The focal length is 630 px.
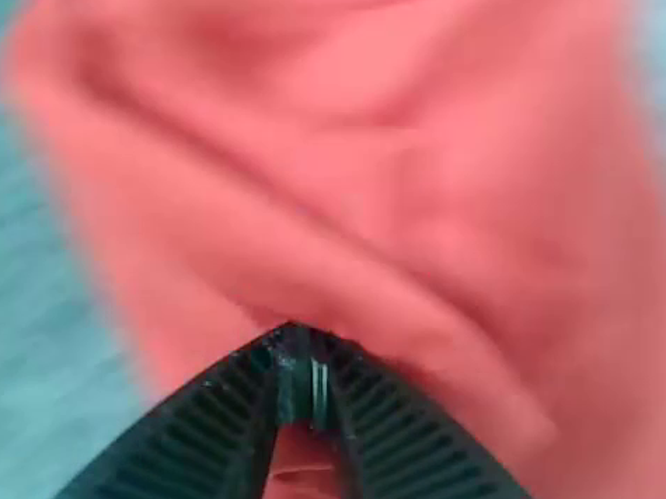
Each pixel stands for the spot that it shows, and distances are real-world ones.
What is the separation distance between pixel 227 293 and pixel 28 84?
5.4 cm

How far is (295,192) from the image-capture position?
123 mm

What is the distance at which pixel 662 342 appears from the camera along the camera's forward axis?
0.147 m

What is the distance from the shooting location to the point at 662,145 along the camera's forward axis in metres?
0.135

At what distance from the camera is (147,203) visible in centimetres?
12.5

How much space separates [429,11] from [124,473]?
96 mm

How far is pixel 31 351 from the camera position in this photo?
13.3 centimetres

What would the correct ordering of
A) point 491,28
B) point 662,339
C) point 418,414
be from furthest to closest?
point 662,339 > point 491,28 > point 418,414

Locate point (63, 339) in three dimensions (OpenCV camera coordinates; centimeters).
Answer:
(-5.6, 1.9, 13.3)

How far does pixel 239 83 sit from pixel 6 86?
0.042 meters

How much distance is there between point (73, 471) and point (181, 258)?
0.184ft

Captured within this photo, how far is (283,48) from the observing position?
122 mm

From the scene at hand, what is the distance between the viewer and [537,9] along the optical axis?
0.124 meters

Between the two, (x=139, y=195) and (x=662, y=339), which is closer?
(x=139, y=195)

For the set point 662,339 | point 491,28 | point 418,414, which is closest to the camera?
point 418,414

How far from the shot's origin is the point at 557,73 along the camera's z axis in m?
0.128

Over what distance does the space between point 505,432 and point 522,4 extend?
89mm

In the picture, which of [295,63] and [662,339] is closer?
[295,63]

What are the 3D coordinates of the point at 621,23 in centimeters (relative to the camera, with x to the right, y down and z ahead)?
(5.9, -4.6, 12.6)

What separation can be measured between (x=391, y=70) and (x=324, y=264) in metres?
0.041

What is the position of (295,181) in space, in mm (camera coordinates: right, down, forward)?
(-7, -13, 122)

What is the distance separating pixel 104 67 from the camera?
12.0 centimetres

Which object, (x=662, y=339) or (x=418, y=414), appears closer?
(x=418, y=414)
